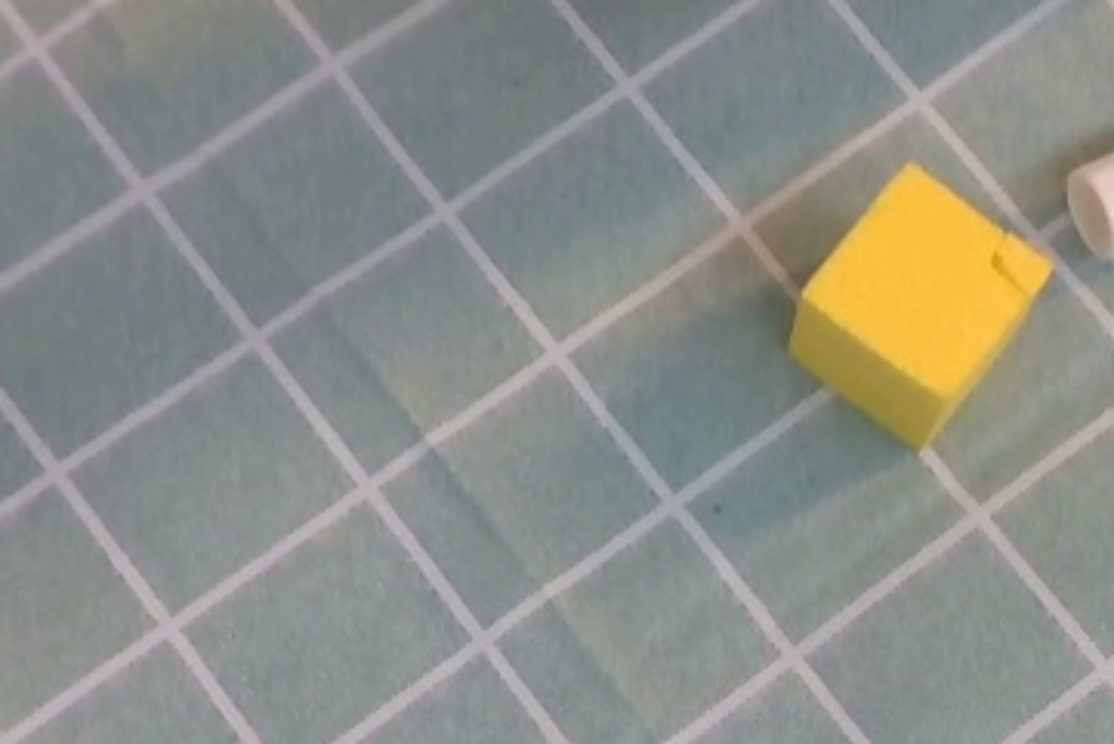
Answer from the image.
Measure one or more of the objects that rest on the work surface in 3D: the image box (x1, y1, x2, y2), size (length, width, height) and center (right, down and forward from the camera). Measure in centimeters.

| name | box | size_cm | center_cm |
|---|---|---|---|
| yellow cube | [790, 164, 1052, 448] | [3.8, 3.6, 3.6] | [7.0, -0.9, 36.7] |

